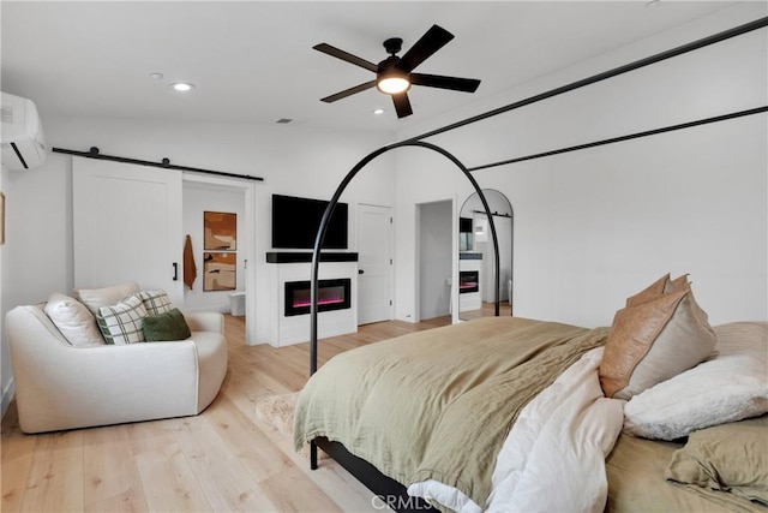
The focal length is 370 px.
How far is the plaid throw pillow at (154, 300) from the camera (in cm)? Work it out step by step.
Edge pixels: (151, 289), (161, 314)
True span: about 23.7 cm
Apparent span = sqrt((161 - 151)^2 + (314 - 289)^2) = 27 px
Distance from the camera = focal length * true span / apparent span = 370 * 23.7 / 27 = 324.8 cm
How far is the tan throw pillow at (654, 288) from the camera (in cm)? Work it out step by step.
Edge pixels: (627, 299), (689, 275)
True span: about 33.4 cm
Apparent span = sqrt((689 - 627)^2 + (299 - 275)^2) = 66 px
Distance from the camera = focal length * true span / apparent span = 370 * 33.4 / 66 = 187.2 cm
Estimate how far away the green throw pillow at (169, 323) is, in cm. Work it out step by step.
Edge pixels: (141, 329), (190, 329)
True span: about 39.3 cm
Apparent span = 190 - 141 = 49 px
Distance from the camera = focal length * true span / apparent span = 370 * 39.3 / 49 = 296.8 cm
